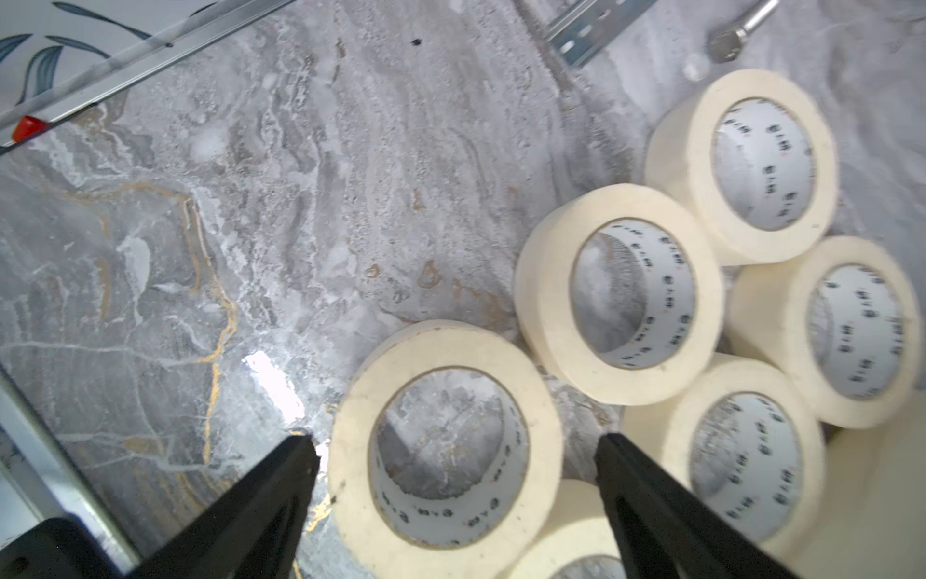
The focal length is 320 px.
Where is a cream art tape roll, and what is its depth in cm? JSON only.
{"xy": [741, 155], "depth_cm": 24.4}
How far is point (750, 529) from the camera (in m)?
0.191
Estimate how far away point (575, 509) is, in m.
0.177
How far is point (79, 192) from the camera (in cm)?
16.6
